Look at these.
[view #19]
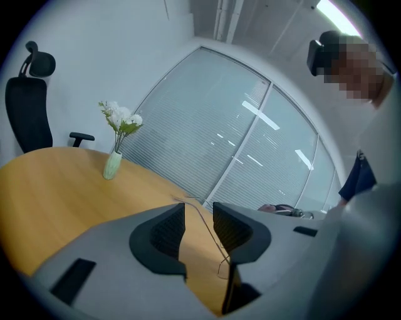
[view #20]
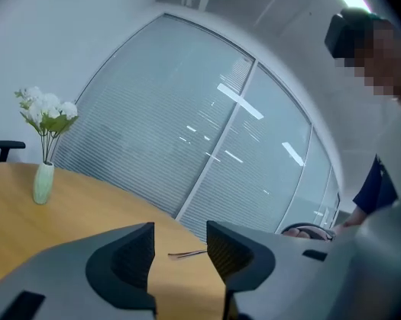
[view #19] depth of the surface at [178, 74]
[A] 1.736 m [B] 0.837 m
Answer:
[B]
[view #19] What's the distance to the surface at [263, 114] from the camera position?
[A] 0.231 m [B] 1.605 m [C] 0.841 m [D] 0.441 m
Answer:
[C]
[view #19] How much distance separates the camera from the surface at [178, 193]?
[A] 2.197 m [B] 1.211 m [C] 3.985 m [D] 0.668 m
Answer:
[D]
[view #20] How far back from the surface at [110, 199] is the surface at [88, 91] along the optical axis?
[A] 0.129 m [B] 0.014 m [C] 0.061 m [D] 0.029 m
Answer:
[A]
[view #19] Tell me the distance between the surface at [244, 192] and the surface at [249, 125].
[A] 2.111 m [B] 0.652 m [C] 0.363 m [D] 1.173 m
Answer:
[B]
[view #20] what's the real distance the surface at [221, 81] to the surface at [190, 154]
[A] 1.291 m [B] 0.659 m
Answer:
[B]
